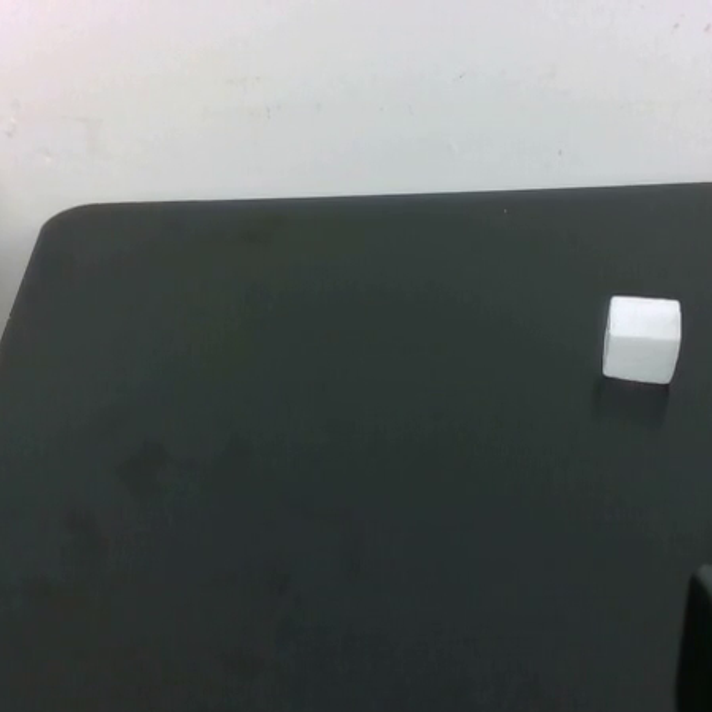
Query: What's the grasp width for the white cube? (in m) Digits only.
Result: 0.034
